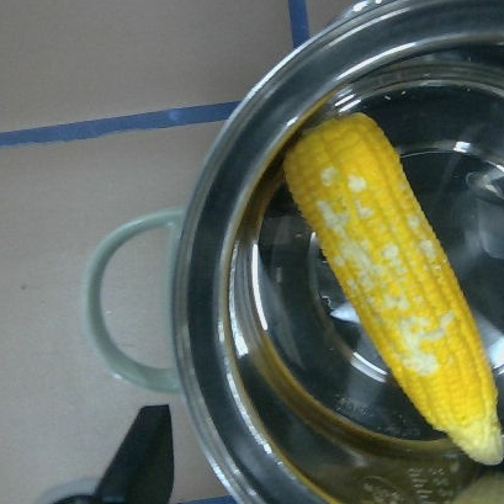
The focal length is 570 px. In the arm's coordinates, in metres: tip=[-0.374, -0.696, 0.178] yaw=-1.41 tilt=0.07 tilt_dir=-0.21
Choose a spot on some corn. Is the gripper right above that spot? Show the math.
Corn: pixel (349, 187)
Spot straight below the gripper: (316, 309)
Offset right in the picture ~ 0.013 m
Offset up in the picture ~ 0.064 m
Picture right, in the arm's axes = (cos(yaw), sin(yaw)) = (cos(-1.41), sin(-1.41)) = (0.160, -0.987)
Picture up, in the arm's axes = (-sin(yaw), cos(yaw)) = (0.987, 0.160)
Move = offset right * picture right + offset up * picture up = 0.013 * (0.160, -0.987) + 0.064 * (0.987, 0.160) = (0.065, -0.003) m
New position = tip + move = (-0.374, -0.696) + (0.065, -0.003) = (-0.309, -0.699) m
Distance to move = sqrt(0.065**2 + (-0.003)**2) = 0.065 m
Lined up (within 0.02 m)? 0.065 >= 0.02, so no
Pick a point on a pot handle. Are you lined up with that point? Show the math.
Pot handle: pixel (149, 376)
Spot straight below the gripper: (316, 309)
Offset right in the picture ~ -0.068 m
Offset up in the picture ~ -0.007 m
Picture right, in the arm's axes = (cos(yaw), sin(yaw)) = (cos(-1.41), sin(-1.41)) = (0.160, -0.987)
Picture up, in the arm's axes = (-sin(yaw), cos(yaw)) = (0.987, 0.160)
Move = offset right * picture right + offset up * picture up = -0.068 * (0.160, -0.987) + (-0.007) * (0.987, 0.160) = (-0.018, 0.066) m
New position = tip + move = (-0.374, -0.696) + (-0.018, 0.066) = (-0.392, -0.630) m
Distance to move = sqrt((-0.018)**2 + 0.066**2) = 0.068 m
Lined up (within 0.02 m)? 0.068 >= 0.02, so no
